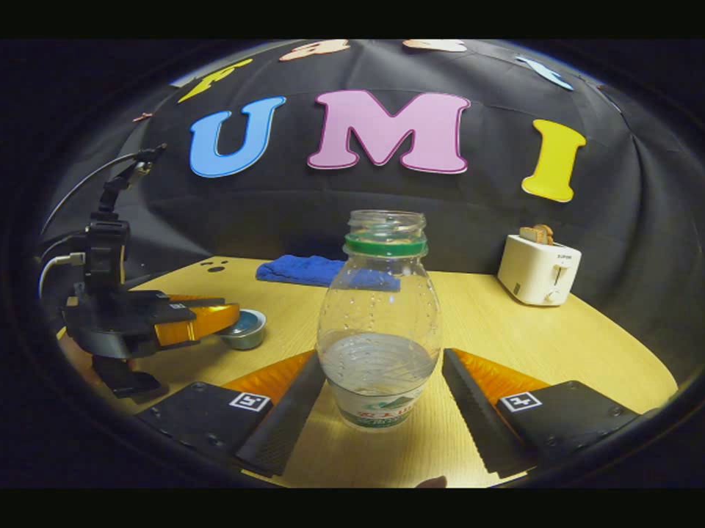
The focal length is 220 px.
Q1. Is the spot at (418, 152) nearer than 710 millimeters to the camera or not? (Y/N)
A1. Y.

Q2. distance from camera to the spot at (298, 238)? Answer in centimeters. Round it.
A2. The depth is 59 centimeters.

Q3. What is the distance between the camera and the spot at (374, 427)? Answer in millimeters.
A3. Around 122 millimeters.

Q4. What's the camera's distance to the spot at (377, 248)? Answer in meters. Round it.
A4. It's roughly 0.09 meters from the lens.

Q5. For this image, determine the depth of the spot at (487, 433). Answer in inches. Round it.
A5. 2 inches.

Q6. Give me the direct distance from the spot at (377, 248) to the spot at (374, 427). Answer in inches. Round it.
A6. 6 inches or so.

